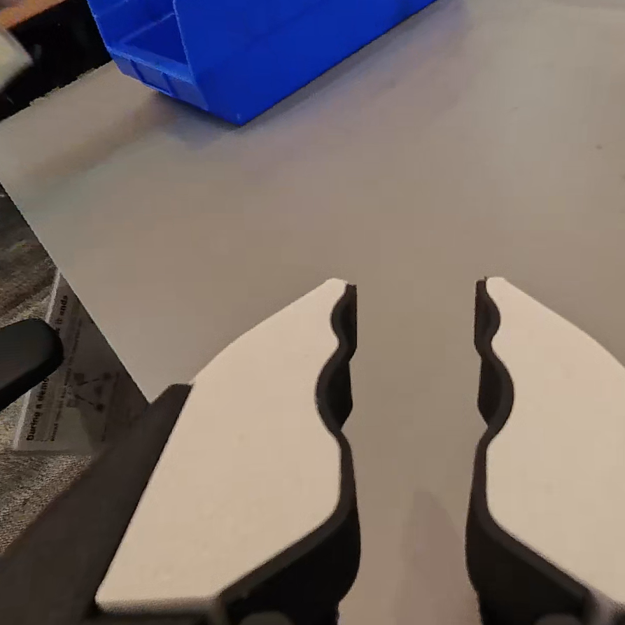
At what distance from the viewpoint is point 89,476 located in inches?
3.28

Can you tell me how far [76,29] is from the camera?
34.41 inches

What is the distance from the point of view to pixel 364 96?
1.461 ft

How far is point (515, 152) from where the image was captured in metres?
0.321

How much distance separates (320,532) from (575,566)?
3.1 cm

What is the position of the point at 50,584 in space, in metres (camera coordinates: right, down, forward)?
(-0.028, 0.031, 0.070)

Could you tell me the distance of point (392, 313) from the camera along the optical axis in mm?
270

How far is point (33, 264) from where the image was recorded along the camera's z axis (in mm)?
2193

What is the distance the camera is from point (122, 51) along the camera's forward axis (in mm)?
575

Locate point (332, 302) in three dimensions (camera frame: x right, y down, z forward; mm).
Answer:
(5, -2, 116)

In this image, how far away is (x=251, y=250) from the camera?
1.162 feet

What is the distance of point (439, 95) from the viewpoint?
0.402 meters

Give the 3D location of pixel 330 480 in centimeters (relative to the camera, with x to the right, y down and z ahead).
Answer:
(0.3, 2.3, 7.7)
